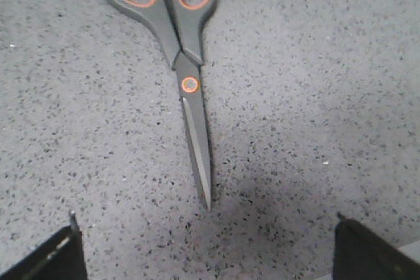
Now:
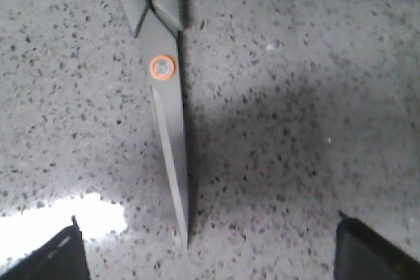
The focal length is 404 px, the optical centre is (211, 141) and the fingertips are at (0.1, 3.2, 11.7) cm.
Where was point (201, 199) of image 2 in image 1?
[218, 175]
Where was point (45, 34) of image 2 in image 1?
[110, 69]
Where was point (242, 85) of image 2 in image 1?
[241, 99]
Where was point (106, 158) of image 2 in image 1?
[149, 148]
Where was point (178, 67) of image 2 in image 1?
[200, 85]
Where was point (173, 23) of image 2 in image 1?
[196, 60]
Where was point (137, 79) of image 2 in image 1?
[170, 96]
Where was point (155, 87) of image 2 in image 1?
[185, 97]
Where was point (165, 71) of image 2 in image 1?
[192, 87]
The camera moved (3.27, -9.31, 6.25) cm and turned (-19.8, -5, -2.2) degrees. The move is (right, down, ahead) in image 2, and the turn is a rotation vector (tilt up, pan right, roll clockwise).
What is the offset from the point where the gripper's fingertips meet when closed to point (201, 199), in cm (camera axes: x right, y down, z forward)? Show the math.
Match in image 1: (218, 175)
Lens distortion: small
With the camera's turn undone = (218, 175) rotated by (19.8, 5, 2.2) degrees = (256, 34)
Shift in y = 34 - 199 = -165 px
Pixels from centre = 34 - 141 = -107 px
Depth = (focal length · move down - pixels from centre · move ahead) / shift = (404 · (-9.31) - (-107) · 6.25) / (-165) = (-3761.24 - (-668.75)) / (-165) = -3092.49 / (-165) = 18.7 cm
Right of the camera = (x - centre x) · depth / focal length = (201 - 211) · 18.7 / 404 = -0.5 cm
Down from the camera = (y - centre y) · depth / focal length = (199 - 141) · 18.7 / 404 = 2.7 cm
Offset = (right, down, depth) - fingertips = (-0.5, 2.7, 18.7) - (0.1, 3.2, 11.7) = (-0.6, -0.5, 7.0) cm
Between the fingers? no
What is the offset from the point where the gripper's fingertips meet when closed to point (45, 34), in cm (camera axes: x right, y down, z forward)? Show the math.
Match in image 1: (110, 69)
Lens distortion: small
With the camera's turn undone = (110, 69) rotated by (19.8, 5, 2.2) degrees = (142, -92)
Shift in y = -92 - 34 = -126 px
Pixels from centre = -92 - 141 = -233 px
Depth = (focal length · move down - pixels from centre · move ahead) / shift = (404 · (-9.31) - (-233) · 6.25) / (-126) = (-3761.24 - (-1456.25)) / (-126) = -2304.99 / (-126) = 18.3 cm
Right of the camera = (x - centre x) · depth / focal length = (45 - 211) · 18.3 / 404 = -7.5 cm
Down from the camera = (y - centre y) · depth / focal length = (34 - 141) · 18.3 / 404 = -4.8 cm
Offset = (right, down, depth) - fingertips = (-7.5, -4.8, 18.3) - (0.1, 3.2, 11.7) = (-7.6, -8.0, 6.6) cm
Between the fingers? no
